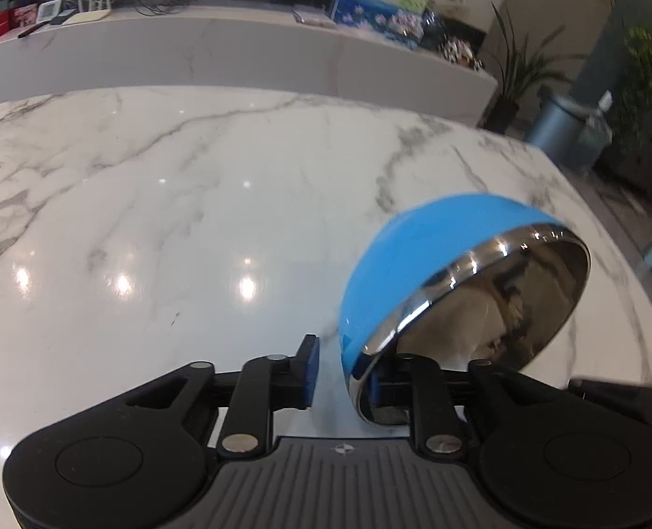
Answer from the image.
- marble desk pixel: (150, 211)
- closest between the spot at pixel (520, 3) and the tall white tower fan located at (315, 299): Not visible
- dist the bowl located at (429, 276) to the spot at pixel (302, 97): 37 centimeters
